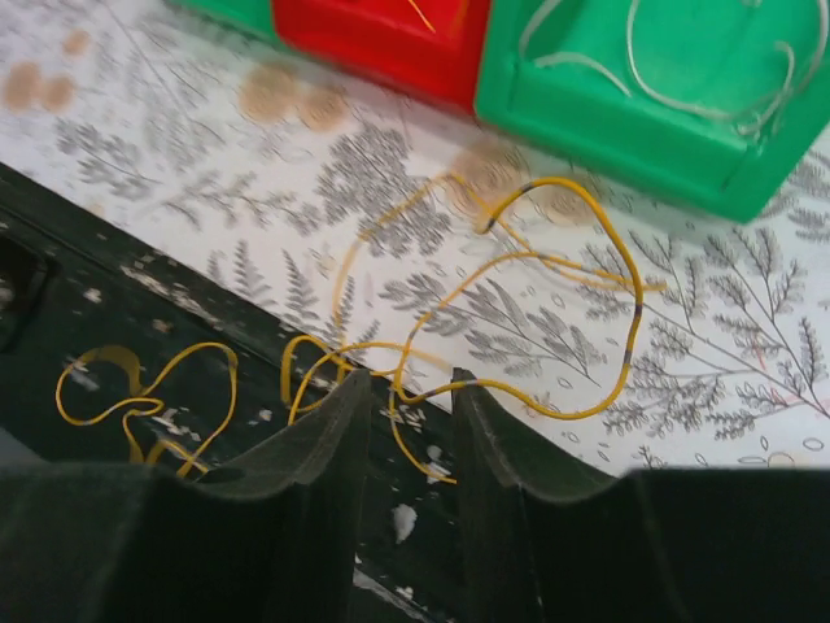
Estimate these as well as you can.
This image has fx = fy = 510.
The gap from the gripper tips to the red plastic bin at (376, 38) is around 171 mm.
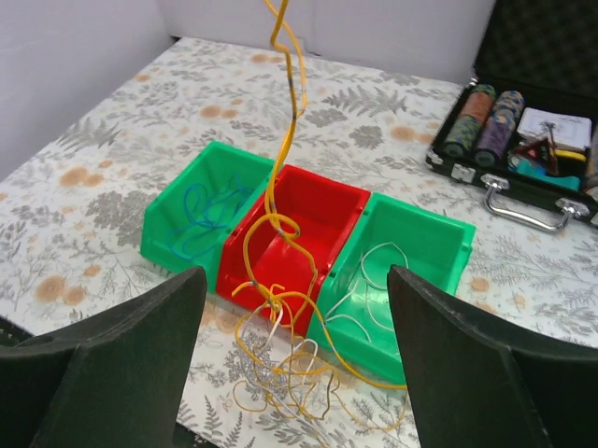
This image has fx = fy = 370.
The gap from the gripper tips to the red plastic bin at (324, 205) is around 330 mm.
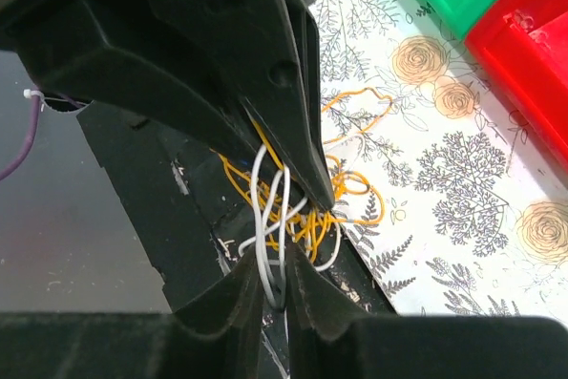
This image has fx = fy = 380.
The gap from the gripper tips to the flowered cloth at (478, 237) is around 161 mm.
